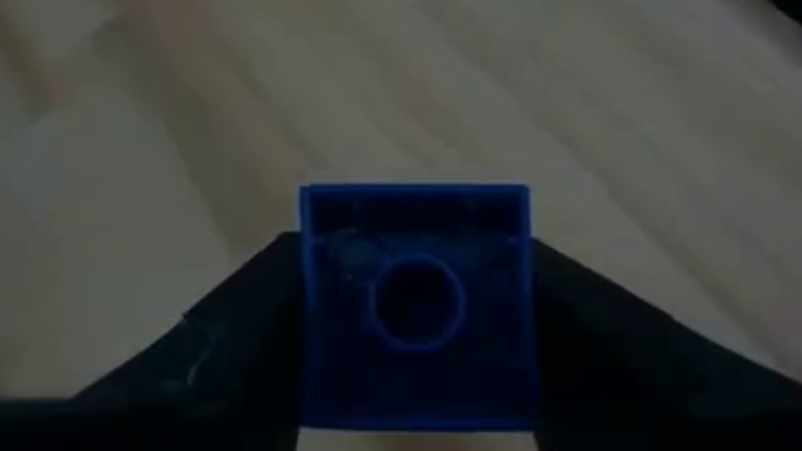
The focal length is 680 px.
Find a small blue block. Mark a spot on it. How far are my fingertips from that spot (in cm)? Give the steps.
Where the fingertips would meet: pixel (414, 262), depth ≈ 10.9 cm
Small blue block: pixel (418, 363), depth ≈ 8.8 cm
Ahead = object depth − fingertip depth = 8.8 − 10.9 = -2.1 cm
Right of the fingertips ≈ -0.1 cm
Down from the fingertips ≈ 1.0 cm
Straight-line distance = √(ahead² + right² + down²) = √((-2.1)² + (-0.1)² + 1.0²) = 2.3 cm
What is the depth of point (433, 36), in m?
0.328
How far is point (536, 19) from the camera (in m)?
0.329
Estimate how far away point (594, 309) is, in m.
0.079
